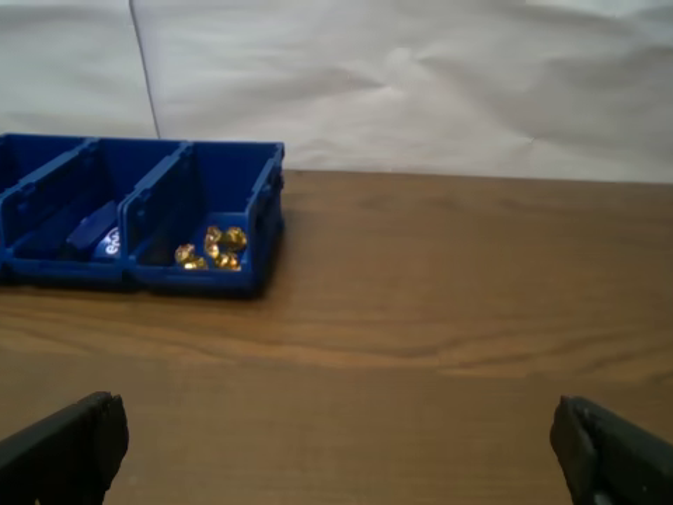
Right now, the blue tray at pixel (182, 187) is 35.9 centimetres from the gripper tips.
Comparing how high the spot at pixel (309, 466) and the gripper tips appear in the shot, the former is lower.
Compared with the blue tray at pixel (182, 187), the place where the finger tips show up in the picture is lower.
